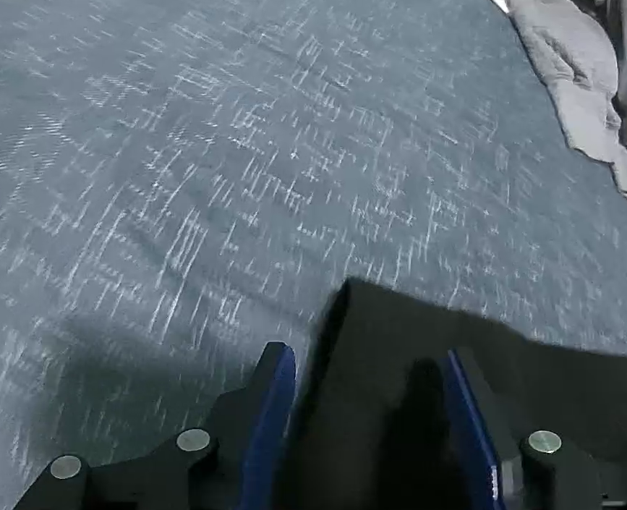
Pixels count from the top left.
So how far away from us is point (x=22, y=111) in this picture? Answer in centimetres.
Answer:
15.3 cm from the camera.
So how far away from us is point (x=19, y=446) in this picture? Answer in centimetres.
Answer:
11.1 cm from the camera.
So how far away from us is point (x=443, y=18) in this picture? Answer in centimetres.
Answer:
32.0 cm from the camera.
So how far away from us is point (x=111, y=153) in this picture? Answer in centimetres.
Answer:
16.4 cm from the camera.
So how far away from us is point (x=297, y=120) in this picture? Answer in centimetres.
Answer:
21.0 cm from the camera.
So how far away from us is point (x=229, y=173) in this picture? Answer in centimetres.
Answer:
18.3 cm from the camera.
